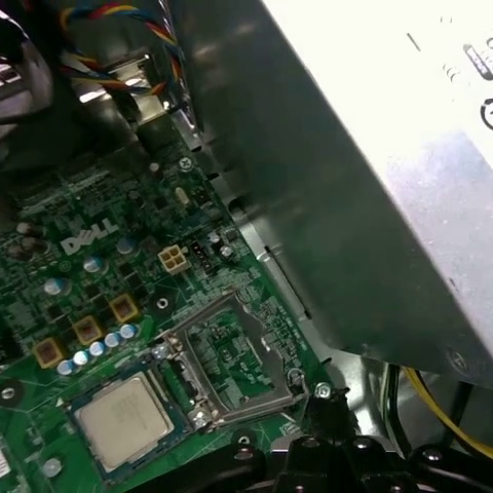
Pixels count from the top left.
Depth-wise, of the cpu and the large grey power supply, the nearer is the large grey power supply.
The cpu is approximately 3.4 centimeters in width.
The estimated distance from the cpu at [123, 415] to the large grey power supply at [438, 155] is 17.4 centimeters.
